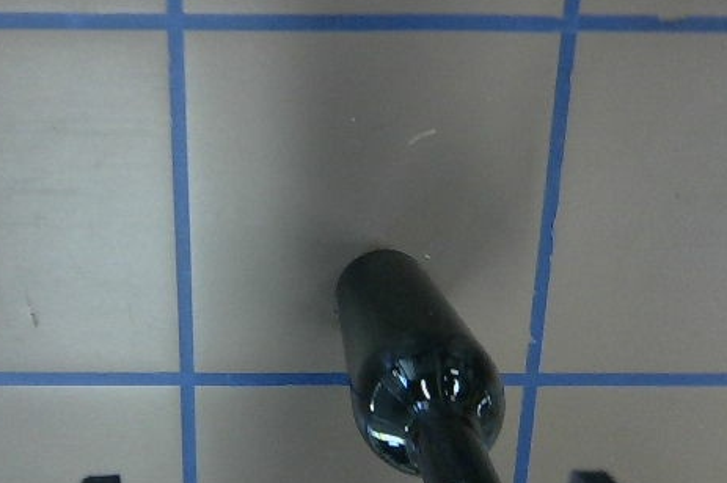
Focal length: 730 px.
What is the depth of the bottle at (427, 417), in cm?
34.2
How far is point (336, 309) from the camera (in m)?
0.493
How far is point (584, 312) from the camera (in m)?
0.495
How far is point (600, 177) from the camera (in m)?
0.470
